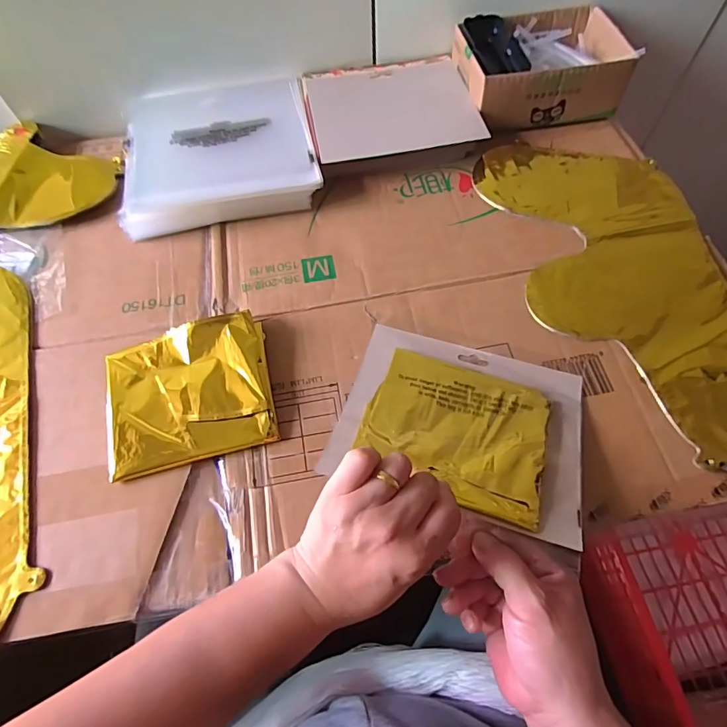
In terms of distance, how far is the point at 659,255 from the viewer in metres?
0.462

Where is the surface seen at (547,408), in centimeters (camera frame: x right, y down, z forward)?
(15.6, 3.8, 38.6)

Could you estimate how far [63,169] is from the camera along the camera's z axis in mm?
573

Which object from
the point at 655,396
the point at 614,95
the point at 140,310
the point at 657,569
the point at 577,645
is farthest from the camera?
the point at 657,569

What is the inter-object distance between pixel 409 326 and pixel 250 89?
0.420 m

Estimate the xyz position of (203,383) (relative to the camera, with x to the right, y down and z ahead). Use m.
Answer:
(-0.145, 0.018, 0.413)

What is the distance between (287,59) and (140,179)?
0.319m

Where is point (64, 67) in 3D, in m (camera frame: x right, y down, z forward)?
(-0.383, -0.379, 0.583)

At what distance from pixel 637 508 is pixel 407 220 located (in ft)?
1.177

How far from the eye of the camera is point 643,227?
0.482 meters

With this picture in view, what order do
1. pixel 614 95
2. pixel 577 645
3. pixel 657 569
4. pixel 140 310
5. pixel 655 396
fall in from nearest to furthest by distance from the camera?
pixel 577 645 < pixel 655 396 < pixel 140 310 < pixel 614 95 < pixel 657 569

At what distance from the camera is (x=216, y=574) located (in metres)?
0.353

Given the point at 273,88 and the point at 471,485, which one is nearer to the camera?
the point at 471,485

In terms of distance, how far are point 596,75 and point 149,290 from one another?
1.880 feet

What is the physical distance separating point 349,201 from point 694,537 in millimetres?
744

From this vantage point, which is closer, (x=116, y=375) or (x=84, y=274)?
(x=116, y=375)

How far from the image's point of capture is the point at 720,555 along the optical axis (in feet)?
2.329

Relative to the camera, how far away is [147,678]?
24.1cm

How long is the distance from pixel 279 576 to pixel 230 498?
0.387 feet

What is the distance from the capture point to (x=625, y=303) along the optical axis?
438 mm

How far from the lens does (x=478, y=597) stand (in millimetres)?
315

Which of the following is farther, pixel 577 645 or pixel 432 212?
pixel 432 212

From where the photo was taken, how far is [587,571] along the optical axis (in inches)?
27.72
